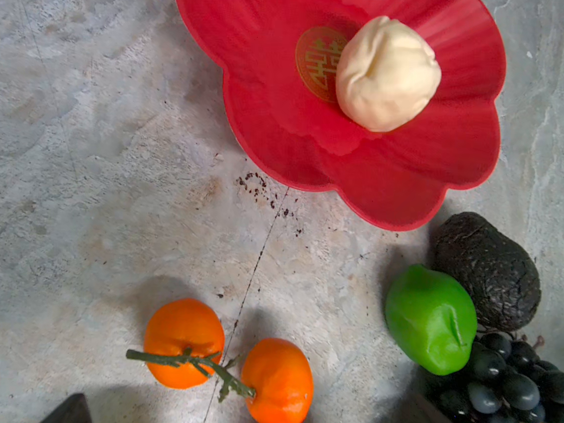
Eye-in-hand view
**Question:** When the avocado is dragged toward the photo's centre, which side of it leads, left or right?
1. right 2. left
**Answer:** 2

**Question:** To tap the avocado on the edge farthest from the gripper, which edge should the gripper aim for, right or left as seen by the camera?
1. left 2. right
**Answer:** 2

